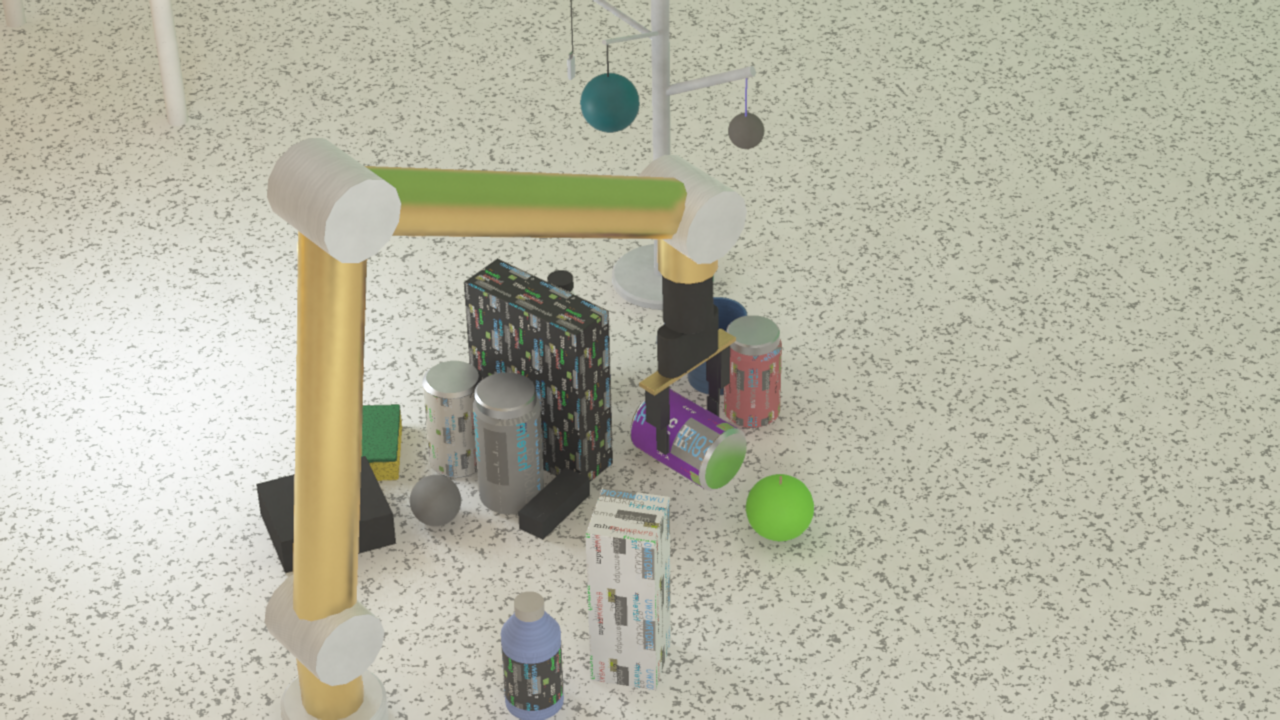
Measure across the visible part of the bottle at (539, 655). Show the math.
Actual size ≈ 5.8 cm
Edges: (502, 657), (561, 654)
Apparent size = √((561 - 502)² + (657 - 654)²) = 59 px
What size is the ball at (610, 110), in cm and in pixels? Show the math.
Actual size ≈ 6.5 cm
Edges: (610, 73), (610, 132)
Apparent size = 132 - 73 = 59 px
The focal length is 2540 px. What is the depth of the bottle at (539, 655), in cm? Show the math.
Distance from the camera = focal length · actual size / apparent size = 2540 · 5.8 / 59 = 249.7 cm
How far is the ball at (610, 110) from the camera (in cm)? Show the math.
Distance from the camera = focal length · actual size / apparent size = 2540 · 6.5 / 59 = 279.8 cm
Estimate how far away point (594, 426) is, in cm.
280.9
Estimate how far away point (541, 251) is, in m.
3.199
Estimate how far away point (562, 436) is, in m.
2.811
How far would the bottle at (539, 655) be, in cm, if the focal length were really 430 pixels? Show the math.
Distance from the camera = focal length · actual size / apparent size = 430 · 5.8 / 59 = 42.3 cm
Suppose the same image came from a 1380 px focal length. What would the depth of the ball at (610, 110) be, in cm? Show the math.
Distance from the camera = focal length · actual size / apparent size = 1380 · 6.5 / 59 = 152.0 cm
